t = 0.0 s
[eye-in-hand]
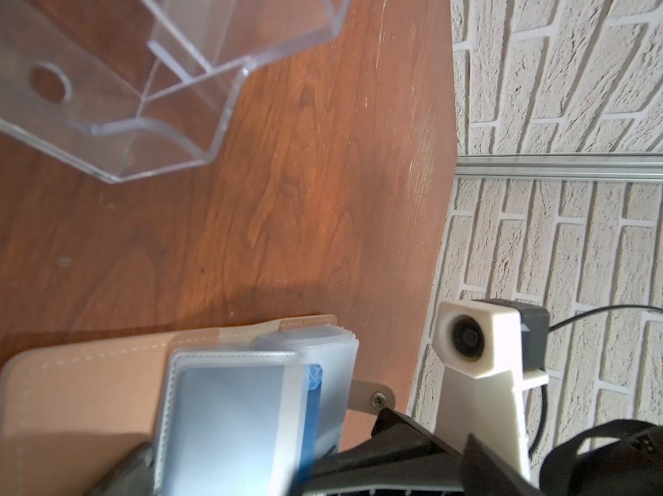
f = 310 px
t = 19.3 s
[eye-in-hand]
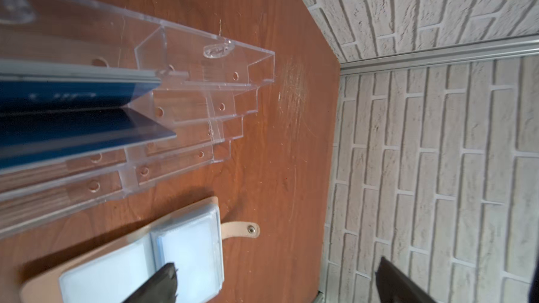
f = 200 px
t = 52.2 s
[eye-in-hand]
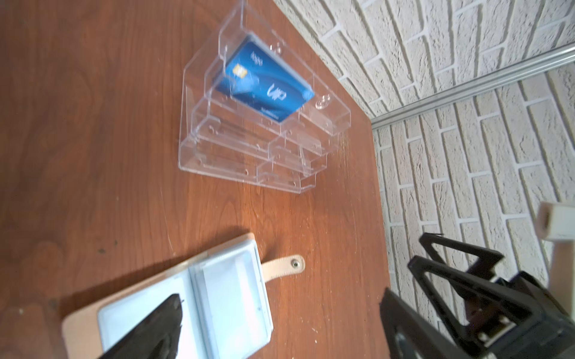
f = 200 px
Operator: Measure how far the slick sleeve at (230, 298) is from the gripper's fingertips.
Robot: About 12.2 cm
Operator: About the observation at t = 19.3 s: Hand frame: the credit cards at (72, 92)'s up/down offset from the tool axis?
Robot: 7.0 cm up
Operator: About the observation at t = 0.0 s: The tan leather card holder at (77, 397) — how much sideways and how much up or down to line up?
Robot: 5.8 cm to the left, 2.9 cm up
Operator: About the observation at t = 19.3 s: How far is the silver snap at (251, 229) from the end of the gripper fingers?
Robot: About 19.4 cm
